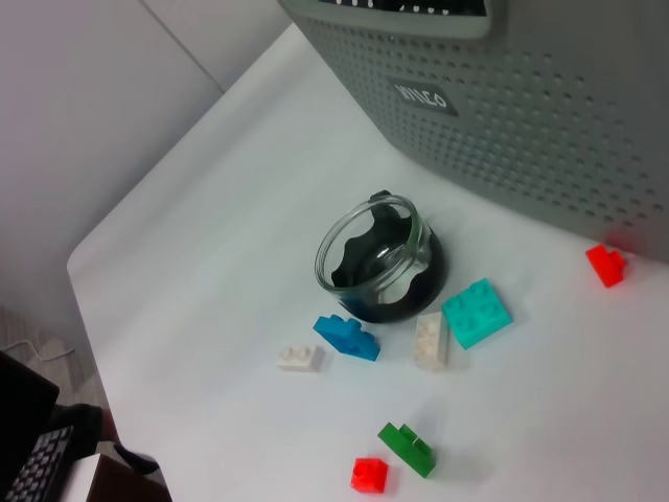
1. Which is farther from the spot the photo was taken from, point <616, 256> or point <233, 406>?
Of point <616, 256> and point <233, 406>, the one sitting further away is point <233, 406>.
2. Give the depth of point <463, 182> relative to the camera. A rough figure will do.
Point <463, 182> lies at roughly 16 inches from the camera.
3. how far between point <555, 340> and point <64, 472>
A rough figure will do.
As the crow flies, point <555, 340> to point <64, 472> is 30 inches.
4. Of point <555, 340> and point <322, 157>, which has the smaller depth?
Comparing point <555, 340> with point <322, 157>, the nearer to the camera is point <555, 340>.
